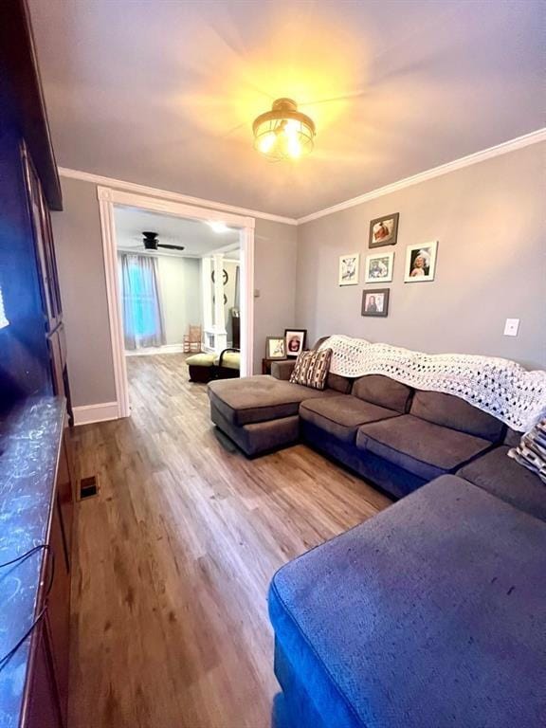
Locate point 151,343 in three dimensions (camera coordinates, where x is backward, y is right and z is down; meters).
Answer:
(-7.21, -2.95, -0.49)

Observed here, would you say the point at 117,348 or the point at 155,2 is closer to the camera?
the point at 155,2

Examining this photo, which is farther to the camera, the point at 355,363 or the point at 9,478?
the point at 355,363

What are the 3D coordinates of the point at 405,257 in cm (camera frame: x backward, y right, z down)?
(-283, 126, -101)

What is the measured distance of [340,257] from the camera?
3.47 meters

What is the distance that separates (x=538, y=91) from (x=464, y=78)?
1.52ft

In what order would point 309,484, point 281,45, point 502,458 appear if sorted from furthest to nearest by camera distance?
point 309,484 → point 502,458 → point 281,45

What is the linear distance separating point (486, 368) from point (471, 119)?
1589 mm

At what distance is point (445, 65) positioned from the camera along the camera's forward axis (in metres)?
1.42

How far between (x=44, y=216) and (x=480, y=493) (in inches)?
119

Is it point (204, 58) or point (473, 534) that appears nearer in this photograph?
point (473, 534)

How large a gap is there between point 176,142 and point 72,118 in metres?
0.63

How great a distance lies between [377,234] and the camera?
9.95 feet

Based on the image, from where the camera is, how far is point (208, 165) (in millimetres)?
2453

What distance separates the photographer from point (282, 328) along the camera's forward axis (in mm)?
4266

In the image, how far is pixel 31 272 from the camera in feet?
4.96

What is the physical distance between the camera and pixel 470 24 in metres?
1.21

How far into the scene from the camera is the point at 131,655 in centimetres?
111

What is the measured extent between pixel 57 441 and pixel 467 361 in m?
2.59

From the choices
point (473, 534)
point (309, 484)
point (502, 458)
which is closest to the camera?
point (473, 534)

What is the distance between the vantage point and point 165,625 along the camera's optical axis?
121cm

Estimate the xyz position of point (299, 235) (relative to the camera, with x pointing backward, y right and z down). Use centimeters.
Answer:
(-409, 36, -176)

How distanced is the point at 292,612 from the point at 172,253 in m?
7.19
